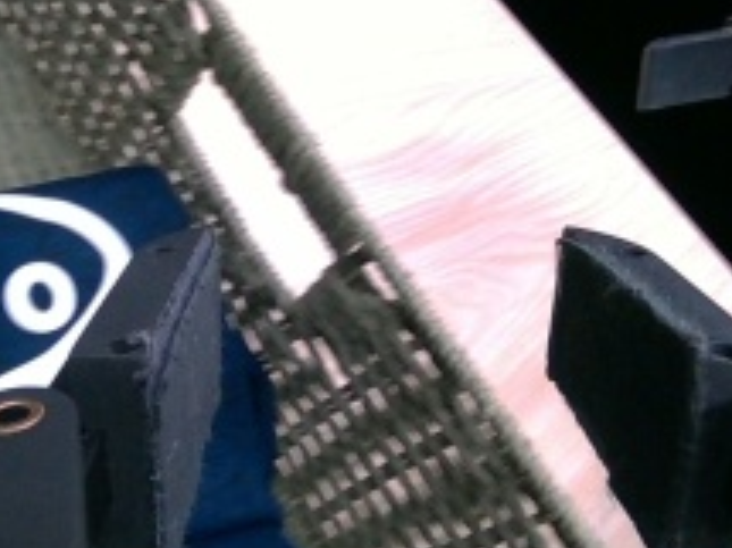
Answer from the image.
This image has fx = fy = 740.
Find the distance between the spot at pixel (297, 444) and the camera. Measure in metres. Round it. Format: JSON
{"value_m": 0.26}

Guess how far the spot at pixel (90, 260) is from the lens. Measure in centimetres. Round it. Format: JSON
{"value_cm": 22}

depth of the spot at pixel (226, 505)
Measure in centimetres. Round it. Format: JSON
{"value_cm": 21}

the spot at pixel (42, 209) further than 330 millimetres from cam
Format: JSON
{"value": false}

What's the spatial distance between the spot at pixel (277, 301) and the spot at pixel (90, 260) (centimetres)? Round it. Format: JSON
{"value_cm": 6}

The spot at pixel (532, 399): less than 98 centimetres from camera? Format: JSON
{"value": true}

